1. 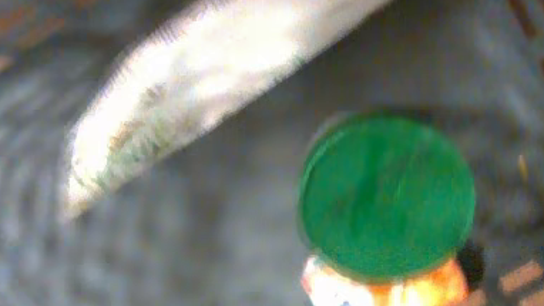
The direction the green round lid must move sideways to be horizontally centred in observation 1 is left.
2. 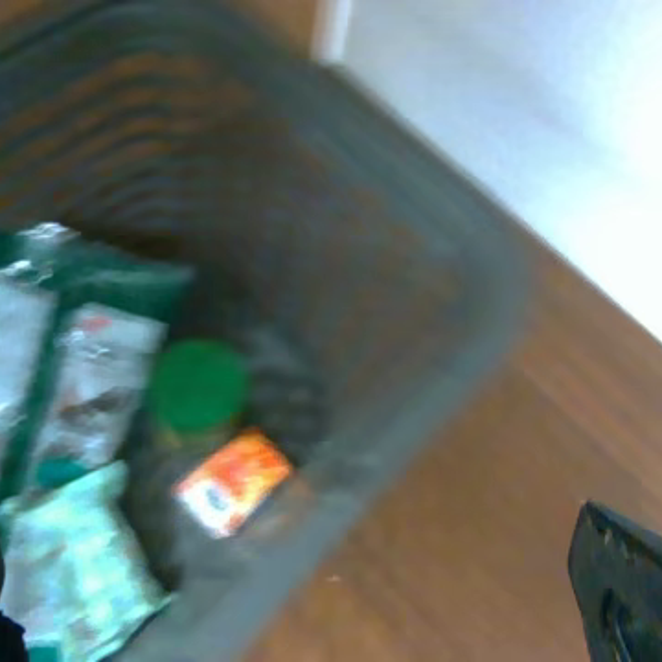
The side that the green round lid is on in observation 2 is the left.
